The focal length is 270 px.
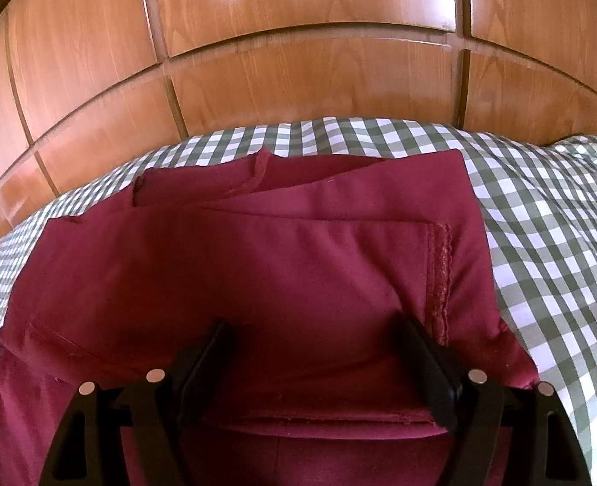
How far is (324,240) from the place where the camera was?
0.444ft

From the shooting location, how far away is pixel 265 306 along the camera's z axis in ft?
0.40

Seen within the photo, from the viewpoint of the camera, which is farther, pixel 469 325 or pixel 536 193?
pixel 536 193

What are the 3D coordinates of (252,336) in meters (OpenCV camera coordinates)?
(-0.022, 0.042, 0.116)

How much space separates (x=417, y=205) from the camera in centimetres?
14.2

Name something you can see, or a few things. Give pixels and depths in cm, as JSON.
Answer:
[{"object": "dark red cloth garment", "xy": [272, 269], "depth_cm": 13.2}]

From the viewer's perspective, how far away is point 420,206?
0.14 meters

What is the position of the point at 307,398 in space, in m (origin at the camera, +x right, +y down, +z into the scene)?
(0.003, 0.062, 0.093)

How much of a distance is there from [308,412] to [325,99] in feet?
1.09

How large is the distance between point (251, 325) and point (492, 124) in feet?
1.36

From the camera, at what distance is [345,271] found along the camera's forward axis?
0.12 meters

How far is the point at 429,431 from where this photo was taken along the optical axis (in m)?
0.07

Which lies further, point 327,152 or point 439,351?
point 327,152

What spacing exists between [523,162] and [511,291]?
187mm

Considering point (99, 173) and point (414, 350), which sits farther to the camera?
point (99, 173)

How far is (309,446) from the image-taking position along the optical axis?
85 mm

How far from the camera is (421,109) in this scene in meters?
0.30

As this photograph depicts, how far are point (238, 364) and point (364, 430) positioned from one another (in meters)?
0.06
